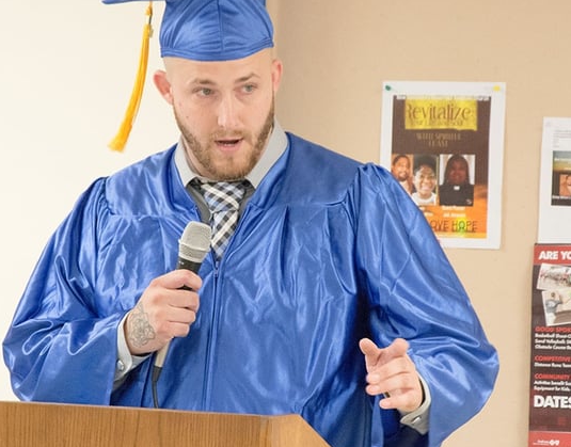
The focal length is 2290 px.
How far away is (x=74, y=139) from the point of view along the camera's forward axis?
616 cm

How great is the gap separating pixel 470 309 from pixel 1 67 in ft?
8.46

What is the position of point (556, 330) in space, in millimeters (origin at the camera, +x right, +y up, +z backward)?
(730, -287, -6161)

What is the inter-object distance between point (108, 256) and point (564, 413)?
220 centimetres

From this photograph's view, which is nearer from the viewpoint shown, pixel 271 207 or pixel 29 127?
pixel 271 207

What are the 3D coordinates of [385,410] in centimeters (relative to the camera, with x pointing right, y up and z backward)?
(17, -31, -382)

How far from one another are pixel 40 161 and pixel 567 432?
1.60 m

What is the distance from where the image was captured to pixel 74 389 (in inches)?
153

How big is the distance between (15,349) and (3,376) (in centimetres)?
209

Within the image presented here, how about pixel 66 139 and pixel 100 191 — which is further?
pixel 66 139

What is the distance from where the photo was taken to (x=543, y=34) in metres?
6.26

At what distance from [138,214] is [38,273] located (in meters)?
0.22

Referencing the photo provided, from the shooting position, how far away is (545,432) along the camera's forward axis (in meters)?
6.11

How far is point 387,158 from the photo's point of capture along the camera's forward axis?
6.31 meters

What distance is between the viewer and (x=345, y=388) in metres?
3.95

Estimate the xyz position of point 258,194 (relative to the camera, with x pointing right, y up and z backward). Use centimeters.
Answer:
(-5, 5, -417)

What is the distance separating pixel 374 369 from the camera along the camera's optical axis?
3355mm

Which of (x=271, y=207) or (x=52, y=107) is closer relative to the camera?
(x=271, y=207)

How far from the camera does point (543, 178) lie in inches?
245

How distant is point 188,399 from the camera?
13.0ft

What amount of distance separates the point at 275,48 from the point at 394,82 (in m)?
0.36
